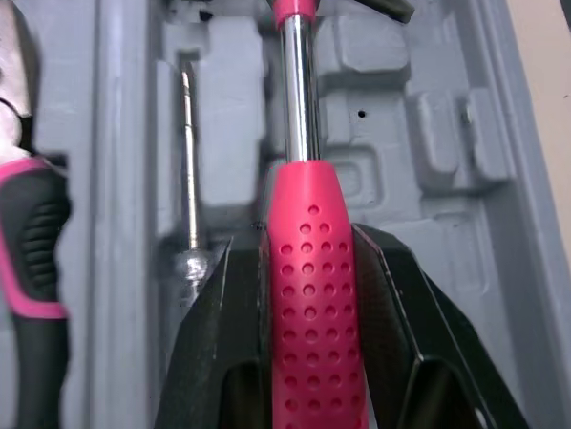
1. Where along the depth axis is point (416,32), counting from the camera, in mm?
131 millimeters
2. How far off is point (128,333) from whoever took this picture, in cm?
9.0 centimeters
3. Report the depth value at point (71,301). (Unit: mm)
93 millimeters
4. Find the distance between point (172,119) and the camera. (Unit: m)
0.105 meters
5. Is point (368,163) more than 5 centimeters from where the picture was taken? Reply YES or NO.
YES
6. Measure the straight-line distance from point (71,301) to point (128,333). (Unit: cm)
1.7 centimeters
